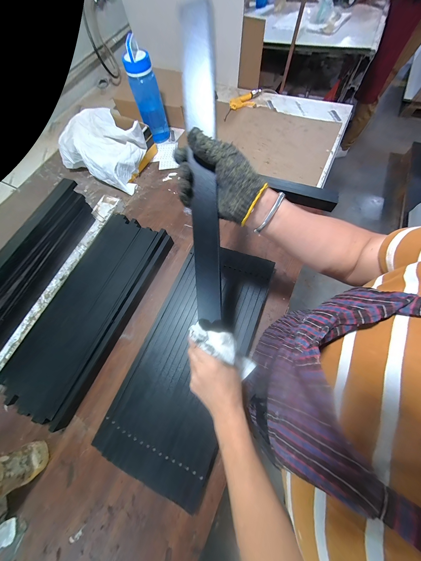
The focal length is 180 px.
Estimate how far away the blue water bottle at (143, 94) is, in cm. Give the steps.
Endpoints: (128, 32), (161, 143)
Real size ≈ 46.0 cm
Apparent size = sqrt((161 - 128)^2 + (143 - 32)^2) = 116 px
Distance = focal length * real size / apparent size = 180 * 46.0 / 116 = 71.4 cm
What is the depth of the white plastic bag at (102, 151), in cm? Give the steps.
Endpoints: (64, 128), (141, 161)
Real size ≈ 33.1 cm
Apparent size = sqrt((141 - 64)^2 + (161 - 128)^2) = 84 px
Distance = focal length * real size / apparent size = 180 * 33.1 / 84 = 70.9 cm
